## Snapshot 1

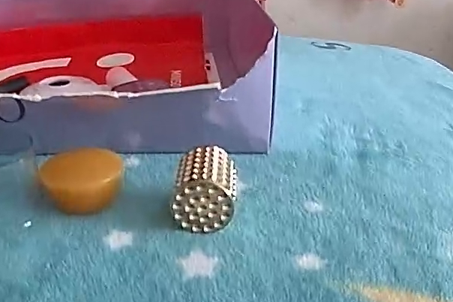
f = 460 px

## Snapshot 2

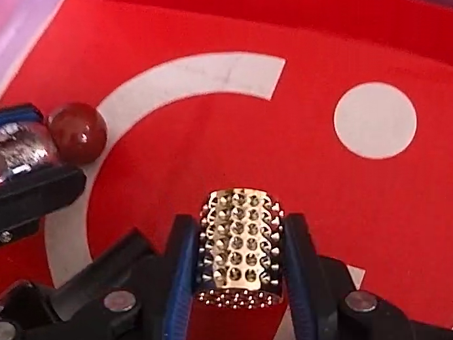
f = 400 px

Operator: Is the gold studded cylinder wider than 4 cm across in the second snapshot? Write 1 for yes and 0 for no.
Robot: 0
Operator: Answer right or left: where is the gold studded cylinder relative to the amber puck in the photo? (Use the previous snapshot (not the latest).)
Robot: Right.
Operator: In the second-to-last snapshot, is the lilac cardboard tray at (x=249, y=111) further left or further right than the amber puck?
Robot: Right.
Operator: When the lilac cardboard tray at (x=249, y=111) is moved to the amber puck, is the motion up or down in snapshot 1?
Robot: Down.
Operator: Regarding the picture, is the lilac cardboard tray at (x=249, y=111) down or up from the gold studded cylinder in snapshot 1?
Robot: Up.
